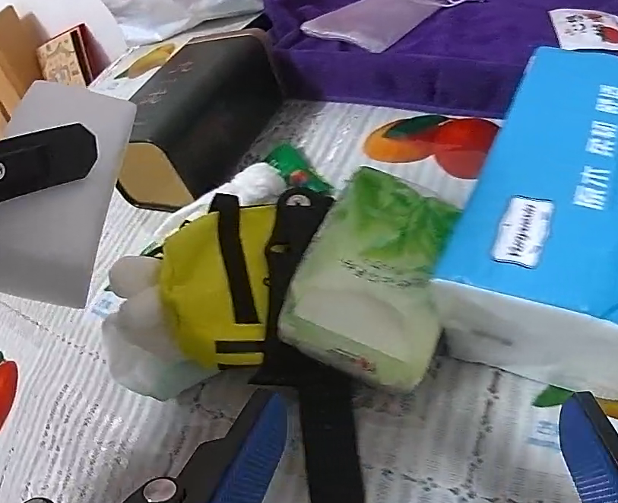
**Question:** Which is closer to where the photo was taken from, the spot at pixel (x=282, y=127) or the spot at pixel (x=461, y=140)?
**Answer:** the spot at pixel (x=461, y=140)

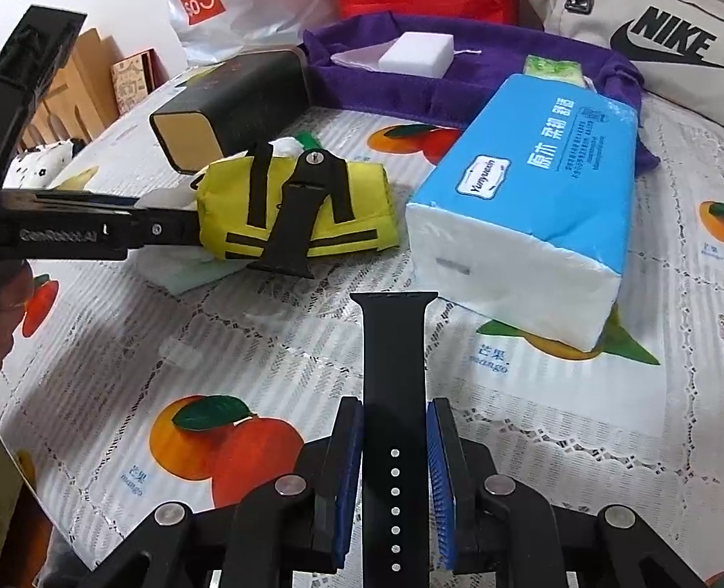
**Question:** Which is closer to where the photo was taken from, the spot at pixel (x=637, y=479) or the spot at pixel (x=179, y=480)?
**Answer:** the spot at pixel (x=637, y=479)

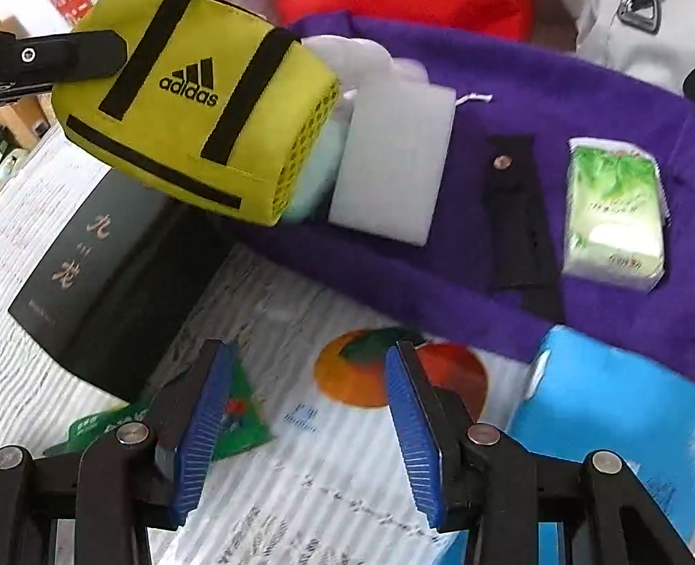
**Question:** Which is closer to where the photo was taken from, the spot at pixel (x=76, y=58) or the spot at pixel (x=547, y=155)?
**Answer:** the spot at pixel (x=76, y=58)

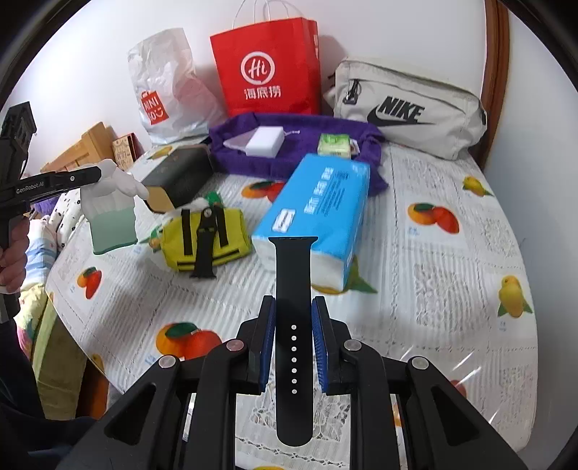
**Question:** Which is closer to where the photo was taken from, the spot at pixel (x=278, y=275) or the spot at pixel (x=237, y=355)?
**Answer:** the spot at pixel (x=237, y=355)

